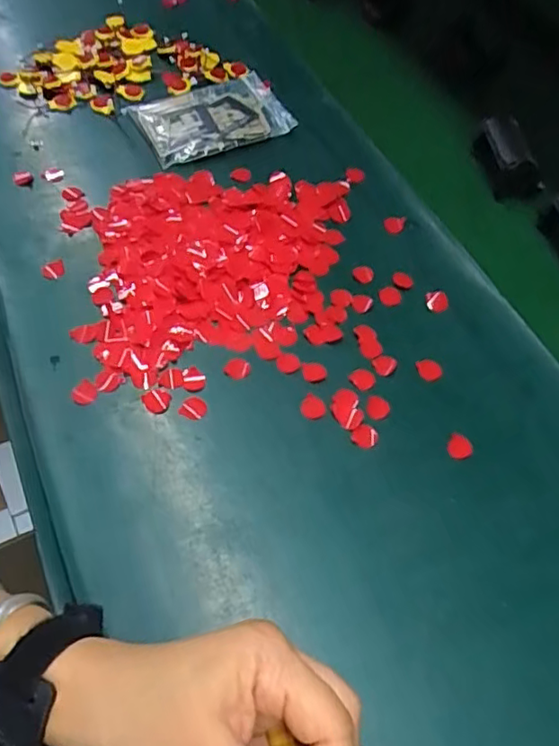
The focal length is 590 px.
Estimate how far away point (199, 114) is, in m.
0.527
